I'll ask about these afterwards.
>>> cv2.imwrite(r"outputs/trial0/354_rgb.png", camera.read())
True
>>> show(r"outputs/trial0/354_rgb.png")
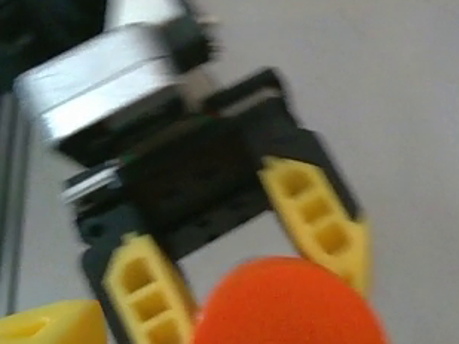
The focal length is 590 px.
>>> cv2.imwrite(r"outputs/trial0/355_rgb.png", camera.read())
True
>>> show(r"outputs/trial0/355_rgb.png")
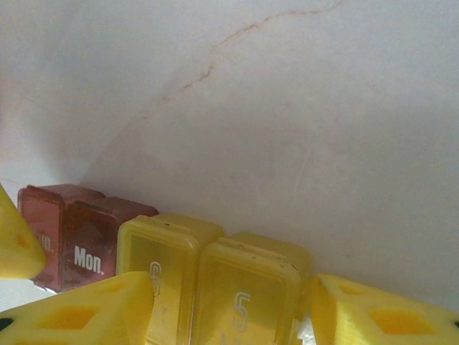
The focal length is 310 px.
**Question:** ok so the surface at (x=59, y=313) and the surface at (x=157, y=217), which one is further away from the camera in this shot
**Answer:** the surface at (x=157, y=217)

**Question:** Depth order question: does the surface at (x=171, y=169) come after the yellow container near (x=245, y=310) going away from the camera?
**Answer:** yes

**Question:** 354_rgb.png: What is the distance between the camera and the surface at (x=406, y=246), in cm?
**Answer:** approximately 50.4 cm

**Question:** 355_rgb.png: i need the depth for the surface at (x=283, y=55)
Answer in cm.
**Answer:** approximately 9.4 cm

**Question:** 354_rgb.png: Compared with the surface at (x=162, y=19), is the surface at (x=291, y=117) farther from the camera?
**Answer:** yes

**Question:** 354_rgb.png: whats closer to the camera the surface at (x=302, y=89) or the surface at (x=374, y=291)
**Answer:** the surface at (x=374, y=291)

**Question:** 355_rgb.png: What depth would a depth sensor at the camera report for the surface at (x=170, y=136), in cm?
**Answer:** approximately 11.4 cm

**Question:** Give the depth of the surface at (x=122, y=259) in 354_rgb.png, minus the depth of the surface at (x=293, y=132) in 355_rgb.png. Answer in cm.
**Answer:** 11.6 cm

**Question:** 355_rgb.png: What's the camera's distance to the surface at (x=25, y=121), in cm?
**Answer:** approximately 15.4 cm

